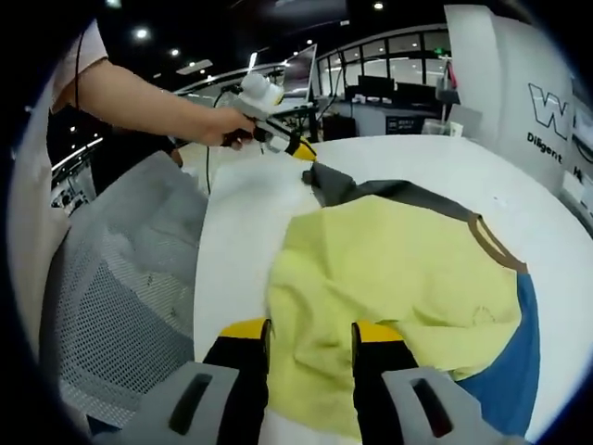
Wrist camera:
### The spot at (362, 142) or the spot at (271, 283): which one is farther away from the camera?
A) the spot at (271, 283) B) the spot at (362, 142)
B

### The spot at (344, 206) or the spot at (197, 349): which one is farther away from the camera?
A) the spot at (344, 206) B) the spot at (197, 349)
A

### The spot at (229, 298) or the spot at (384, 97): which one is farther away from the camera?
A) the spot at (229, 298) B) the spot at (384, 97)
B

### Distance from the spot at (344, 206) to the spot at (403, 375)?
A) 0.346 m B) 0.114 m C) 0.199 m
C

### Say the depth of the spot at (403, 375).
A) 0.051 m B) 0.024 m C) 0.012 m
A

